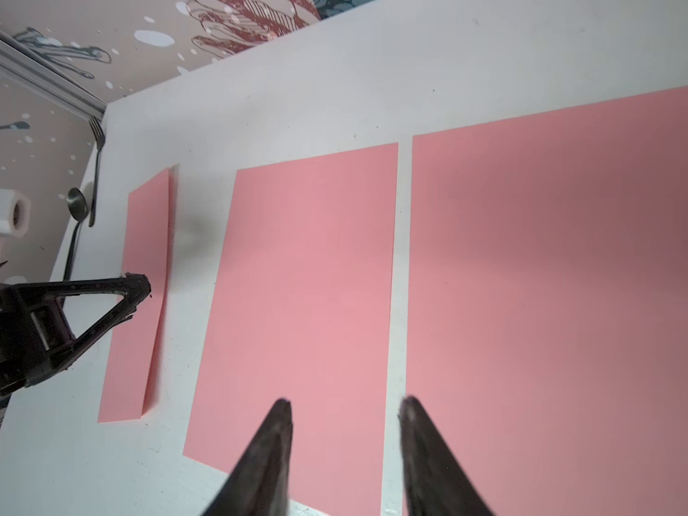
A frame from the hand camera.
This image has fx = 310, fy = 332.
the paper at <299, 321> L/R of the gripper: left
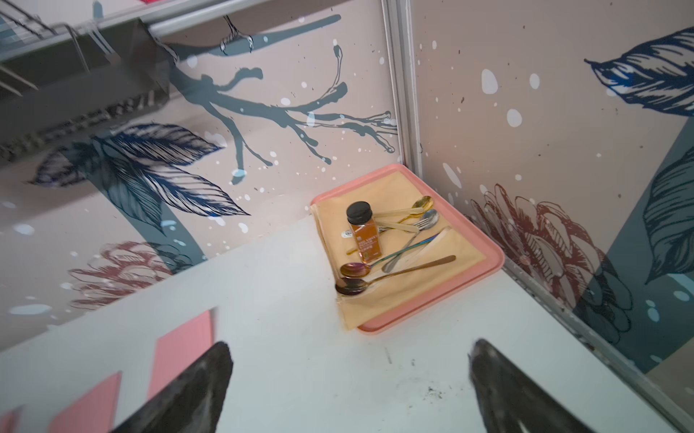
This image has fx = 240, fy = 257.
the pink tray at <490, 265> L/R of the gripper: right
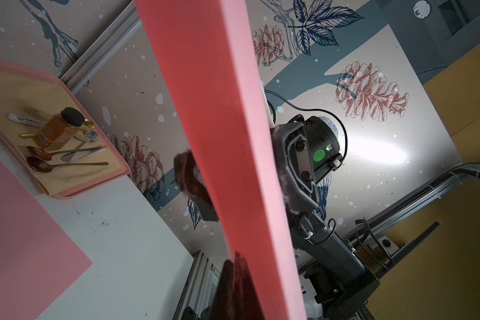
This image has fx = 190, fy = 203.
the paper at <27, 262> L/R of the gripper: left
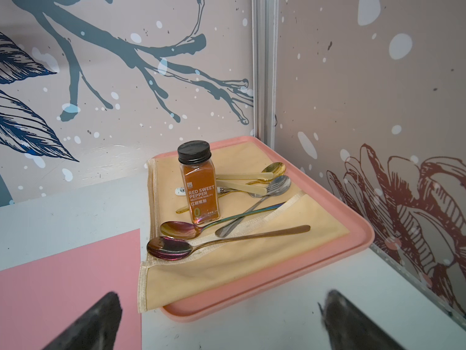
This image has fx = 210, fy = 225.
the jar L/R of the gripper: left
